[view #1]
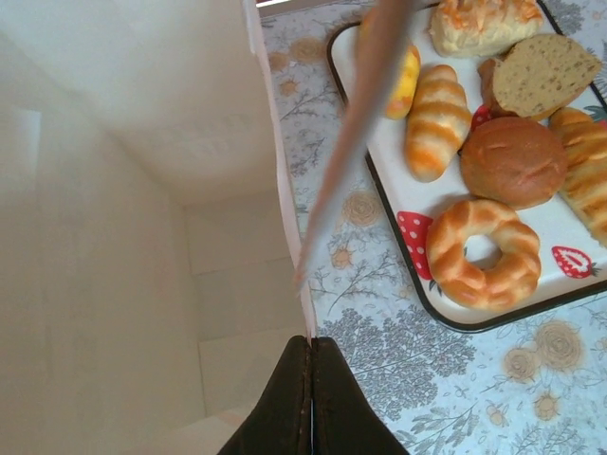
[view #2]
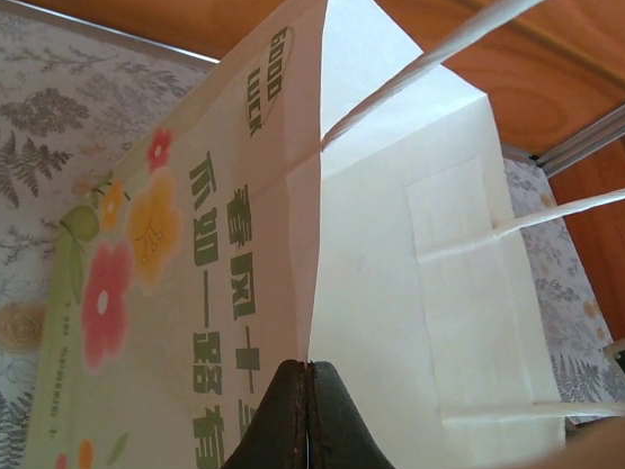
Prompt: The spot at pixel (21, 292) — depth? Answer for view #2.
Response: ~33.1 cm

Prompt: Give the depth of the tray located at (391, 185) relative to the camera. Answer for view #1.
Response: ~37.6 cm

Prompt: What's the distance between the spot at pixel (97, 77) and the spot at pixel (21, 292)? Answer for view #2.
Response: ~24.0 cm

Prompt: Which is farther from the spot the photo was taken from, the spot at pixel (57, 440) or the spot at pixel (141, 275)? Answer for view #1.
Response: The spot at pixel (141, 275)

